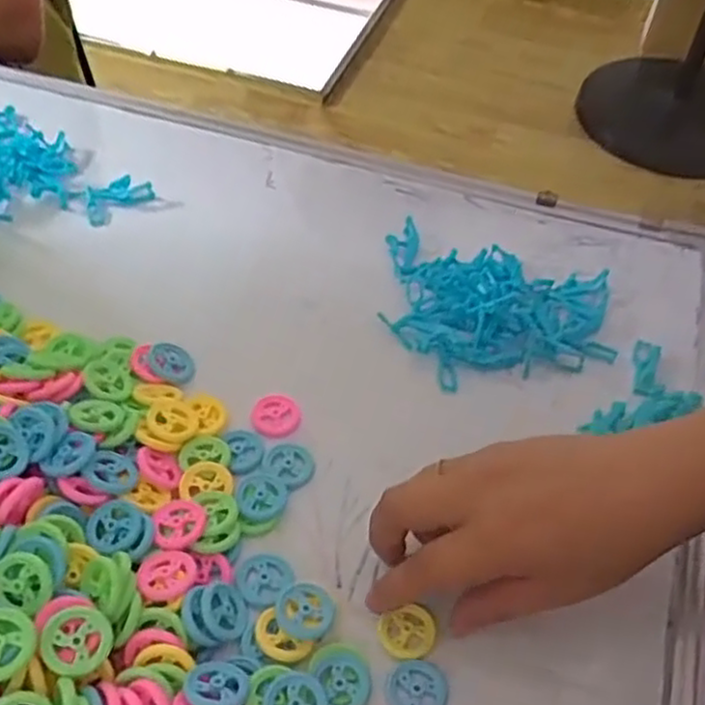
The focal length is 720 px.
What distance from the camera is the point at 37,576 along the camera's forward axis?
1.046ft

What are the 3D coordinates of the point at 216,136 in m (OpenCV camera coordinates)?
(-0.118, -0.185, 0.654)

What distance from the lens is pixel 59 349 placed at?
45.4 centimetres

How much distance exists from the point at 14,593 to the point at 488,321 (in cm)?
32.5

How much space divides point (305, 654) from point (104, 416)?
175 millimetres

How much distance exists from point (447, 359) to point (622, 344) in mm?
127

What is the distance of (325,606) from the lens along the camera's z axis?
0.351m

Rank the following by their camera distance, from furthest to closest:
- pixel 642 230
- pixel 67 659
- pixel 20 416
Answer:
1. pixel 642 230
2. pixel 20 416
3. pixel 67 659

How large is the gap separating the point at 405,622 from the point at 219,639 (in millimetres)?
93

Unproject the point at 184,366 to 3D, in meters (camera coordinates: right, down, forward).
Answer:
(-0.108, 0.010, 0.465)

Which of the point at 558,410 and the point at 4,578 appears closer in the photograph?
the point at 4,578

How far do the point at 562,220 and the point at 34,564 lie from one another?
0.462 m

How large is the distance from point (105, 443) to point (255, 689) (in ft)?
0.525

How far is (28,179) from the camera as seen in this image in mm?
585

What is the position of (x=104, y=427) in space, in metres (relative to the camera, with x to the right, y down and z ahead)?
(-0.139, 0.043, 0.401)

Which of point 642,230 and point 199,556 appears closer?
point 199,556

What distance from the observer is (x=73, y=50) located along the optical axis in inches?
39.93

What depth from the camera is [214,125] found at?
0.653 m

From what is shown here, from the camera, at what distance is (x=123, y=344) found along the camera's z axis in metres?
0.476

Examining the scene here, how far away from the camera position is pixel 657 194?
5.193 ft

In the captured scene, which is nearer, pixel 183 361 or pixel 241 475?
pixel 241 475

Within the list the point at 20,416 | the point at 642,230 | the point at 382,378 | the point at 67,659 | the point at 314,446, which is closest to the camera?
the point at 67,659

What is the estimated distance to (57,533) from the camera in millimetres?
336
